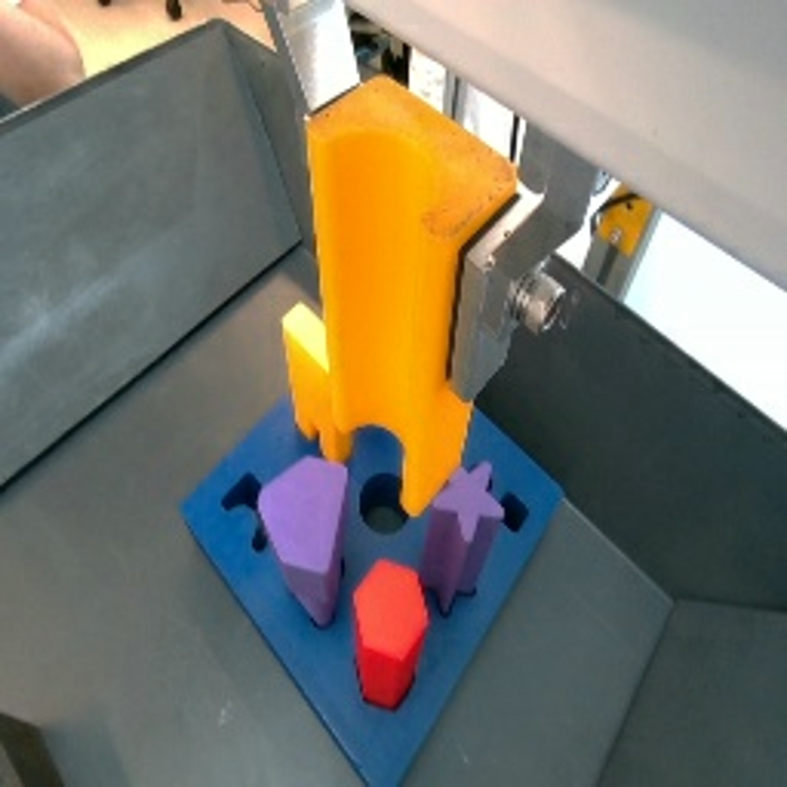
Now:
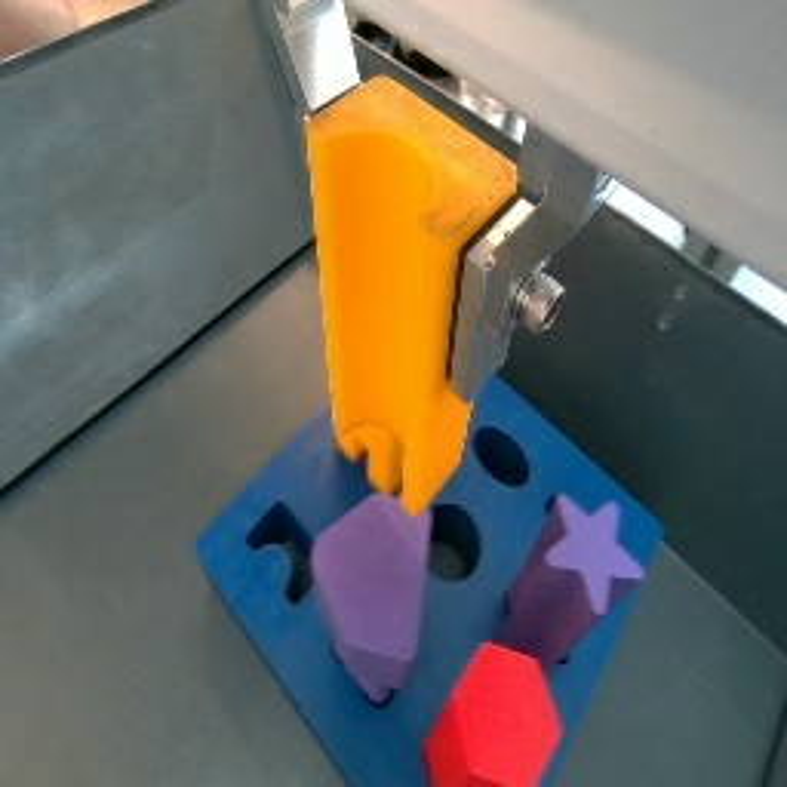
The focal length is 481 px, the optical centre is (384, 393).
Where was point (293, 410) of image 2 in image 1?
[266, 399]
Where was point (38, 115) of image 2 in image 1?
[49, 155]
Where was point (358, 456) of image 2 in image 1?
[313, 435]
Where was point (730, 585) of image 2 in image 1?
[625, 539]
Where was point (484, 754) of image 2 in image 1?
[372, 633]
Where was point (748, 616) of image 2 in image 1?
[639, 564]
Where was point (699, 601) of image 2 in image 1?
[601, 552]
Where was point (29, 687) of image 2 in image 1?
[49, 622]
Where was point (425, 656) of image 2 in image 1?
hidden
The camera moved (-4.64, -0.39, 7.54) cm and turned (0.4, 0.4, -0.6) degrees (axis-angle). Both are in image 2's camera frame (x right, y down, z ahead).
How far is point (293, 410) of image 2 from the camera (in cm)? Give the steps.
In image 1: (266, 399)
Lens distortion: small
Corrected for the turn = (266, 399) rotated by (-0.4, -0.4, 0.6) degrees = (262, 401)
Shift in x = 262 − 293 = -31 px
Pixels from centre = 262 − 384 = -122 px
Depth = (focal length × move right − pixels from centre × move ahead) / shift = (481 × (-4.64) − (-122) × 7.54) / (-31) = (-2231.84 − (-919.88)) / (-31) = -1311.96 / (-31) = 42.3 cm
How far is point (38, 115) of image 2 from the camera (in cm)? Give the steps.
In image 1: (49, 155)
Lens distortion: small, but non-square pixels can throw off triangulation
Estimated depth ≈ 39.0 cm
